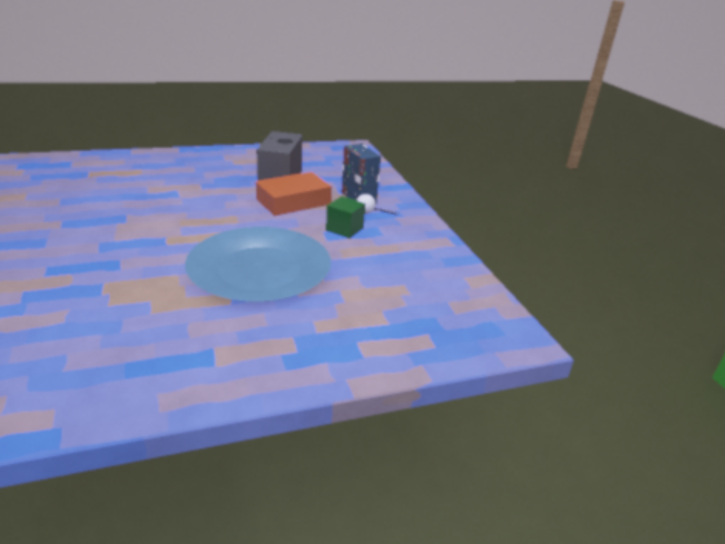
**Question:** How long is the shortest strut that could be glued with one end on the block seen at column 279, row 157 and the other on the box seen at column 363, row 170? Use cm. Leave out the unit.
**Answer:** 8.8

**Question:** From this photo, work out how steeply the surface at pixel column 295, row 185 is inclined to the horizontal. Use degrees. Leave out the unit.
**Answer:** 2

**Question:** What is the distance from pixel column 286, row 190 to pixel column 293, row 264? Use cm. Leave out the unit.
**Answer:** 18.3

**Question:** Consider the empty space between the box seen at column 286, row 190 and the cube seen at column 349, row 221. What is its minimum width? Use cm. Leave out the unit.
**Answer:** 5.8

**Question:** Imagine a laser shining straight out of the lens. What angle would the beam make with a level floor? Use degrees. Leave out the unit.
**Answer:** 32

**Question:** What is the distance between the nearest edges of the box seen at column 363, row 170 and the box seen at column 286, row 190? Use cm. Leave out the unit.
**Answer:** 3.8

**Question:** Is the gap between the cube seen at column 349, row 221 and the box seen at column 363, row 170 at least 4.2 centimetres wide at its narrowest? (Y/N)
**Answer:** Y

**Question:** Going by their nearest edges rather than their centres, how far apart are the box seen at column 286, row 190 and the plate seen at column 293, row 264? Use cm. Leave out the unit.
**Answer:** 6.5

